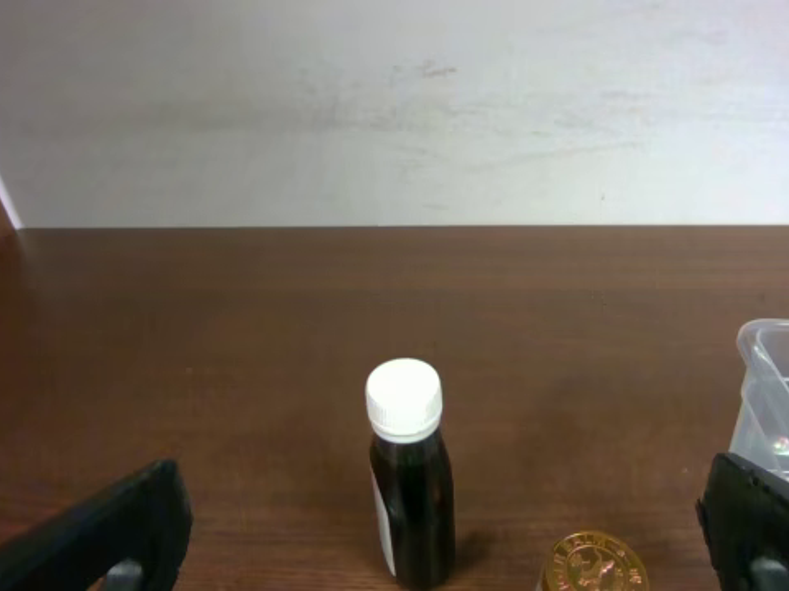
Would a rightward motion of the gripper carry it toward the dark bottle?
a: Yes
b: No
b
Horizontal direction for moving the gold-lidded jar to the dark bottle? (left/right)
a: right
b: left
b
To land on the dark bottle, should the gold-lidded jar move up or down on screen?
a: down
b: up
b
